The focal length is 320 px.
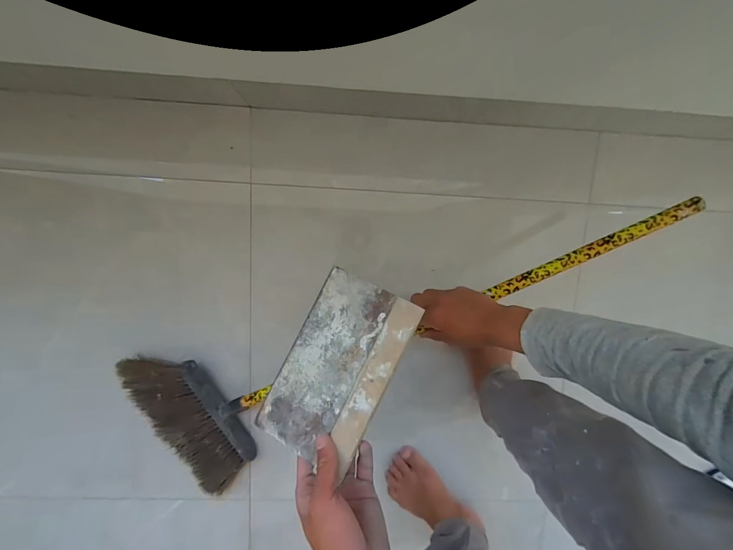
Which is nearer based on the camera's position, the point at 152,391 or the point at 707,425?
the point at 707,425

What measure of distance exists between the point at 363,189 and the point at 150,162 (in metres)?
0.382

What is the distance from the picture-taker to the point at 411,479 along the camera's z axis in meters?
0.601

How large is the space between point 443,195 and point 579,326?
0.322m

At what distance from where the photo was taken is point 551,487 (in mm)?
329

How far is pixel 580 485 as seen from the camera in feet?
0.976

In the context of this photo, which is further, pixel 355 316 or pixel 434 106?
pixel 434 106

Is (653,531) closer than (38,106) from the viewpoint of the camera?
Yes

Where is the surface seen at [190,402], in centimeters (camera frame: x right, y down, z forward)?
(-29.8, 21.6, 53.7)

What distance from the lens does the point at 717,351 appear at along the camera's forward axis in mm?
225

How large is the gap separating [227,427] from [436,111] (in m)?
0.625

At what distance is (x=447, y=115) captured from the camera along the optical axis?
0.488 meters

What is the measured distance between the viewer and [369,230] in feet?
1.815

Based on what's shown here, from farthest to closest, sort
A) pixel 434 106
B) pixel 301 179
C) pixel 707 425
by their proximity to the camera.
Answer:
pixel 301 179 → pixel 434 106 → pixel 707 425

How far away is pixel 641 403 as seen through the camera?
25.4 cm

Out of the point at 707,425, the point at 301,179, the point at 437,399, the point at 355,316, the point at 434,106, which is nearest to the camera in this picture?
the point at 707,425

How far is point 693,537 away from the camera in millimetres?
197

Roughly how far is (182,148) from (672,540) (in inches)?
28.93

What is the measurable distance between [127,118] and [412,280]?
54.6 cm

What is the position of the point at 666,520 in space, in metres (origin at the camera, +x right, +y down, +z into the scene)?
(0.202, 0.165, 0.213)

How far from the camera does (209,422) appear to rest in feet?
1.784

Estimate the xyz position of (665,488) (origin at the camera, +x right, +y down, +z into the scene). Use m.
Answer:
(0.209, 0.149, 0.221)

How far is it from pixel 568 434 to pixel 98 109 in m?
0.797
